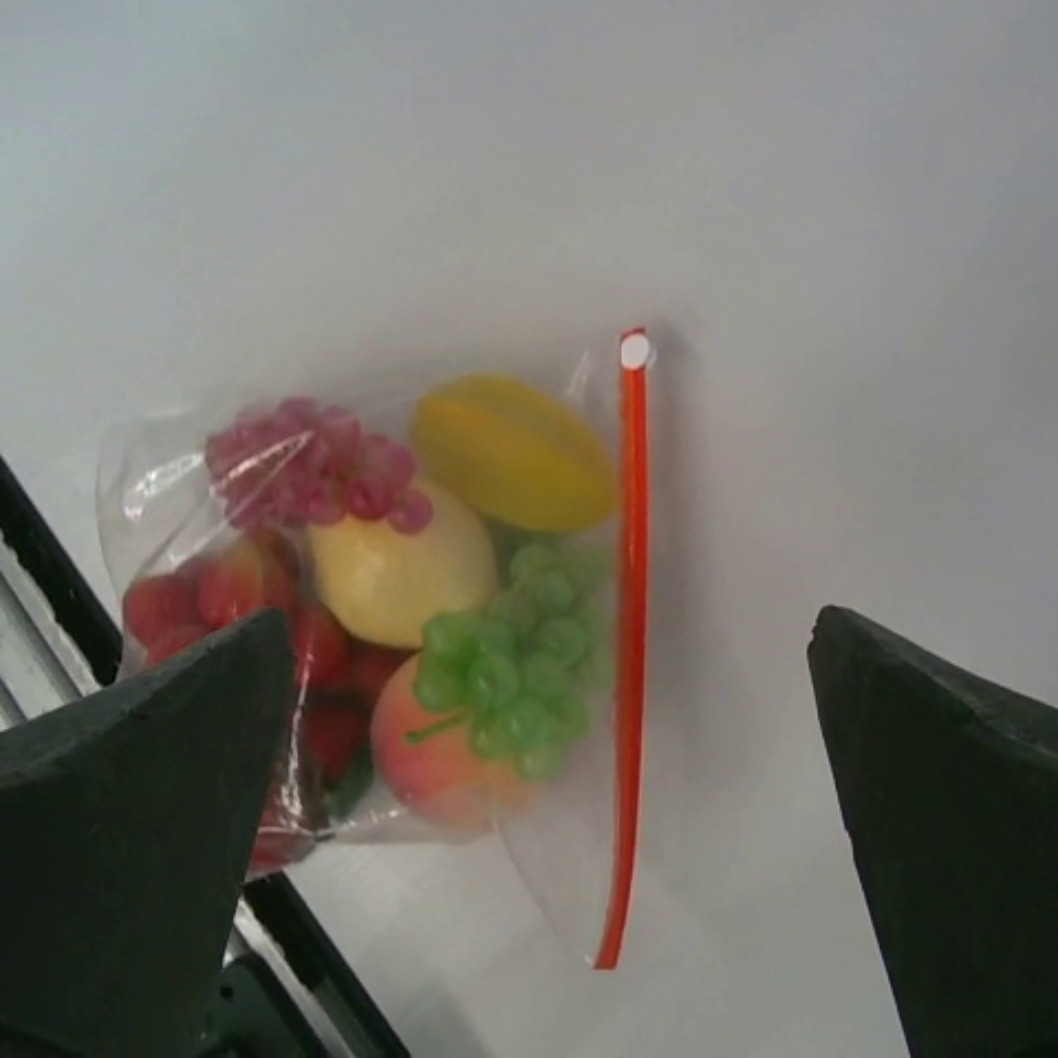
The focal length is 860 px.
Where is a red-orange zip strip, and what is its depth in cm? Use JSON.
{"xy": [633, 342], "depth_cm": 39.1}
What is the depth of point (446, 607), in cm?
33.9
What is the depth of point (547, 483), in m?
0.366
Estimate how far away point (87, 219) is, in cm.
45.6
